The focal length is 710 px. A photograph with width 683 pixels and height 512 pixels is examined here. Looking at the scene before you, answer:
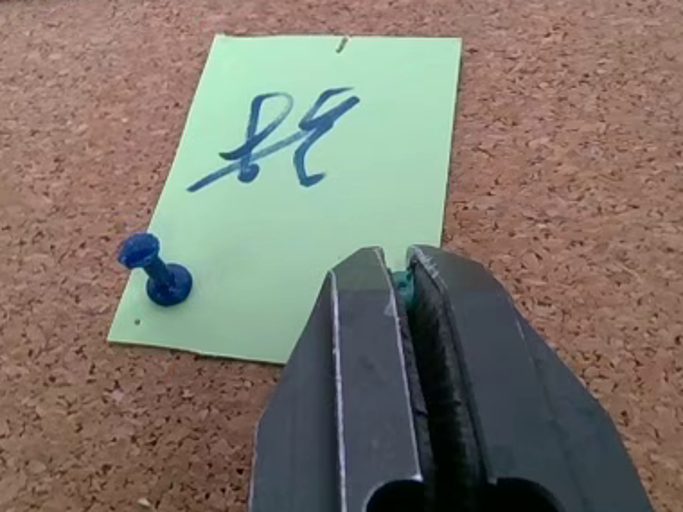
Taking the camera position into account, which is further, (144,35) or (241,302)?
(144,35)

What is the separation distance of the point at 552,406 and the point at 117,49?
0.431ft

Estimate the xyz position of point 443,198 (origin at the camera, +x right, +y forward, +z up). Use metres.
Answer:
(0.017, 0.123, 0.010)

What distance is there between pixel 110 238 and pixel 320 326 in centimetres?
6.1

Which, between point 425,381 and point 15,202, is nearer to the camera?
point 425,381

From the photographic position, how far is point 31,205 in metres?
0.133

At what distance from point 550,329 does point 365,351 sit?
0.045m

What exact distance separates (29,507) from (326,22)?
111mm

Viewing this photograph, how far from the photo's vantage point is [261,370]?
10.9 cm

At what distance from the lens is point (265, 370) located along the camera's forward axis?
0.109 metres

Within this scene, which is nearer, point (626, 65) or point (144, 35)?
point (626, 65)

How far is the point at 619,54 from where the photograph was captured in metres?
0.138

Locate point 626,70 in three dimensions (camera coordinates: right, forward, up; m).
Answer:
(0.053, 0.135, 0.035)

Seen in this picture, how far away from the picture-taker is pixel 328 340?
0.256ft

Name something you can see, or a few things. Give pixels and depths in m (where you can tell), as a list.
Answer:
- blue pushpin (157, 272): 0.112 m
- green pushpin (403, 286)

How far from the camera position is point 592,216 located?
0.118 m

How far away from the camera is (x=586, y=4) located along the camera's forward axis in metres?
0.147

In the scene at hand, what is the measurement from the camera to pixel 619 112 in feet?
0.424
